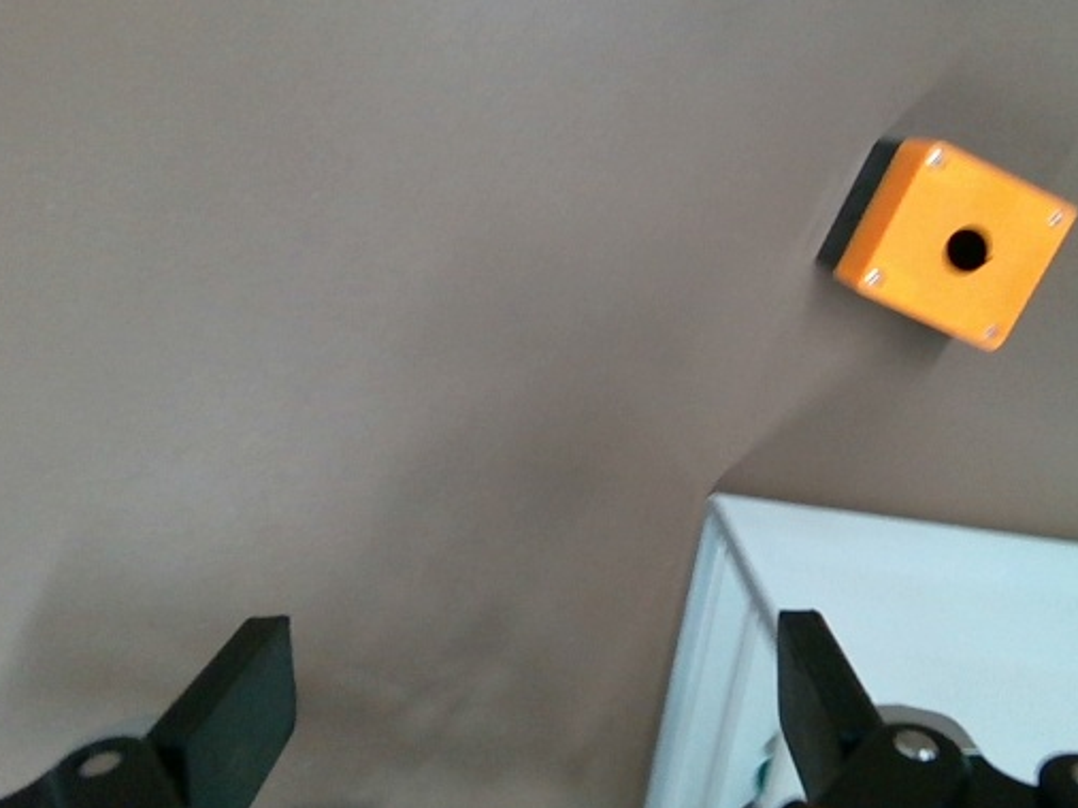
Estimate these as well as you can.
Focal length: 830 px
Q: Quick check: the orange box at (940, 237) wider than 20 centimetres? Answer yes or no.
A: No.
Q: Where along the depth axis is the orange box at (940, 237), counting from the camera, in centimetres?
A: 36.6 centimetres.
